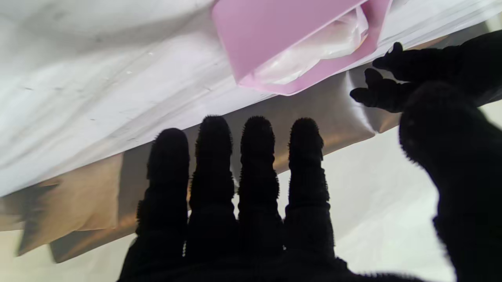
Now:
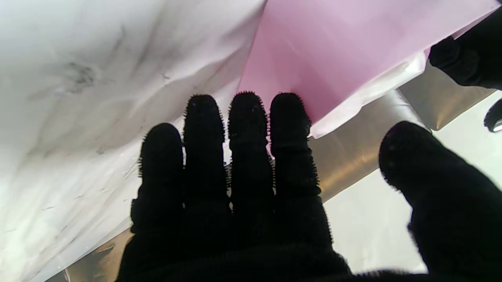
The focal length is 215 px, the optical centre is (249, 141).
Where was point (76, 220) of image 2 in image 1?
[40, 124]
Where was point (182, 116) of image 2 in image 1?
[177, 34]
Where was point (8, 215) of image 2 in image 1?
out of view
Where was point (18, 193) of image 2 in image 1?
[11, 50]
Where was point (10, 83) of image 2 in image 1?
out of view
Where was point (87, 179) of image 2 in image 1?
[73, 68]
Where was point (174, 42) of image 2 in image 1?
out of view
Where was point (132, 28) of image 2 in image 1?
out of view
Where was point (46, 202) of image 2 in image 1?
[27, 78]
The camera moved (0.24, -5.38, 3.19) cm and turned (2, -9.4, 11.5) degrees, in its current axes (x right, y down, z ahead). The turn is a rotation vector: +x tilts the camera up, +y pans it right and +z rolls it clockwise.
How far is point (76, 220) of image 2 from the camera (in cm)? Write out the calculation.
Match in image 1: (40, 124)
Lens distortion: small
Corrected for the turn = (40, 124) rotated by (-2, 9.4, -11.5) degrees = (101, 167)
Shift in y = 167 - 220 = -53 px
Pixels from centre = 167 - 141 = 26 px
Depth = (focal length * move down - pixels from centre * move ahead) / shift = (215 * (-5.38) - 26 * 3.19) / (-53) = (-1156.7 - 82.94) / (-53) = -1239.64 / (-53) = 23.4 cm
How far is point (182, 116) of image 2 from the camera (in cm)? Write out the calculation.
Match in image 1: (177, 34)
Lens distortion: small
Corrected for the turn = (177, 34) rotated by (-2, 9.4, -11.5) degrees = (197, 60)
Shift in y = 60 - 116 = -56 px
Pixels from centre = 60 - 141 = -81 px
Depth = (focal length * move down - pixels from centre * move ahead) / shift = (215 * (-5.38) - (-81) * 3.19) / (-56) = (-1156.7 - (-258.39)) / (-56) = -898.31 / (-56) = 16.0 cm
